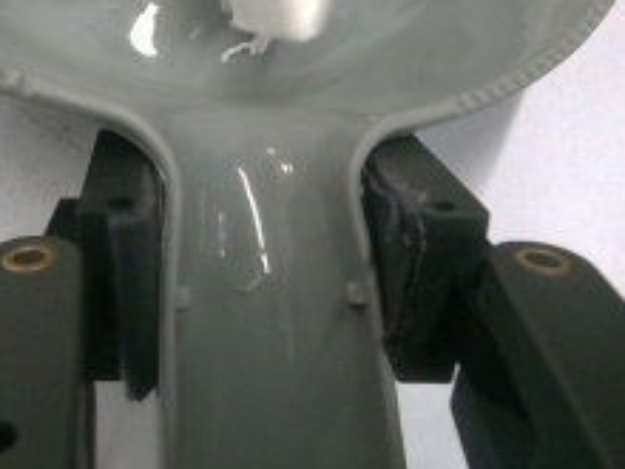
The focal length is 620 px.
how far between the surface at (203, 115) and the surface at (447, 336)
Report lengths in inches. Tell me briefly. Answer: Best guess: 2.1 in.
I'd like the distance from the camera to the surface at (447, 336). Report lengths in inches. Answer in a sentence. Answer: Its depth is about 3.6 in.
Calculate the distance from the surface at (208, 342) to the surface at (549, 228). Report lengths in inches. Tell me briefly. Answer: approx 3.7 in
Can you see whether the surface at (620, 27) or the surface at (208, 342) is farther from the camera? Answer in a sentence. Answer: The more distant is the surface at (620, 27).
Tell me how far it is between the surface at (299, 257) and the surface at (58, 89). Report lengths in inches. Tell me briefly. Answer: 1.7 in
